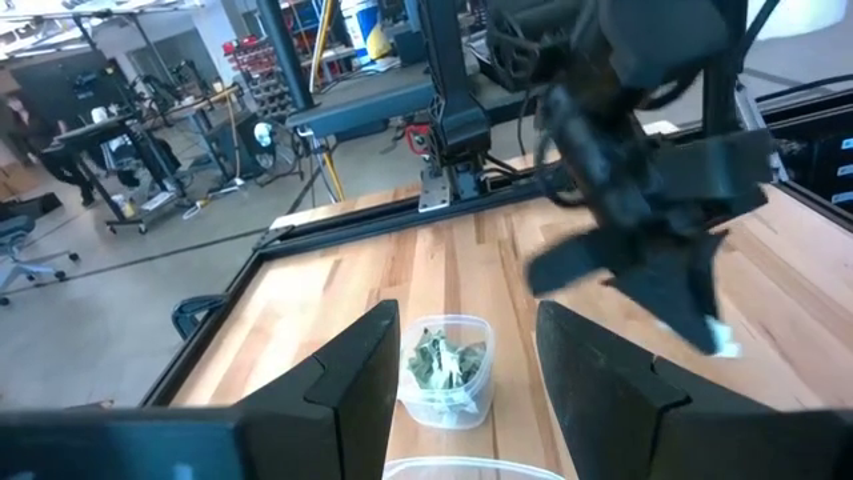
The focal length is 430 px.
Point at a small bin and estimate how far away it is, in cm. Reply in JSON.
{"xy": [451, 408], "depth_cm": 32.4}
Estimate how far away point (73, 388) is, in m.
2.109
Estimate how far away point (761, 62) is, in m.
2.745
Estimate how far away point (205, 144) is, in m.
3.754
